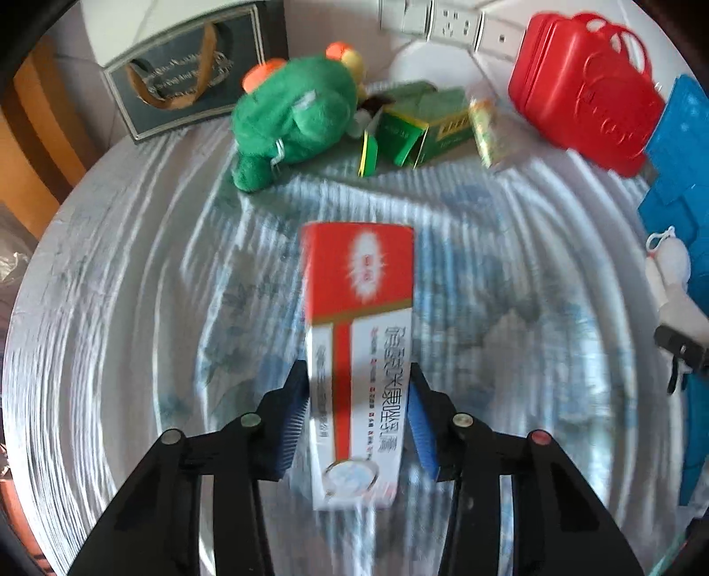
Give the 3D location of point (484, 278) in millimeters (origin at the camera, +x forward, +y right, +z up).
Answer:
(197, 102, 16)

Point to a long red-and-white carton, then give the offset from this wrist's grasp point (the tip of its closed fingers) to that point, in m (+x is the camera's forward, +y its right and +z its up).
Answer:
(359, 284), offset (-0.034, 0.002, 0.040)

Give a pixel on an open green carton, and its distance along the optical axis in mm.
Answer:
(421, 129), 204 mm

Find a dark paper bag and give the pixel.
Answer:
(186, 75)

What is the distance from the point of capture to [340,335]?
0.098 m

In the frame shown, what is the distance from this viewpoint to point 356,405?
10.2 centimetres

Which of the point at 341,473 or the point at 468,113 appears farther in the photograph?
the point at 468,113

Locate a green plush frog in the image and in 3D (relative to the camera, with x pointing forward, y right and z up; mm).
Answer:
(297, 115), at (164, -41, 134)

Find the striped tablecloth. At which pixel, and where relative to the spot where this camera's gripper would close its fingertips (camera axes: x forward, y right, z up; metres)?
[133,310], offset (0.046, -0.187, 0.025)

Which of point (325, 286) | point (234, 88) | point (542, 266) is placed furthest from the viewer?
point (234, 88)

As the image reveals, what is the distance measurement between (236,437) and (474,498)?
0.066 meters

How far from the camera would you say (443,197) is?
23.4 centimetres

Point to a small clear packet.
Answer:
[488, 133]

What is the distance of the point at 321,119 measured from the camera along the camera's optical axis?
6.46 inches

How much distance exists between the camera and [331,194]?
231mm

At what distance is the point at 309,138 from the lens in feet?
0.615

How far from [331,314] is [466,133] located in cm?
30.2

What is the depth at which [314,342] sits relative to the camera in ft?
0.321

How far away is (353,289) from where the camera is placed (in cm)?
9.7

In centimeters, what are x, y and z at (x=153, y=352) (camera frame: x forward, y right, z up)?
(16.4, -15.3, -4.1)

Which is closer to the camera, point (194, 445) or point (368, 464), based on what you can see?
point (194, 445)

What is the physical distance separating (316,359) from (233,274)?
131 millimetres

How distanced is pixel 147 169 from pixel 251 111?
9.06 inches
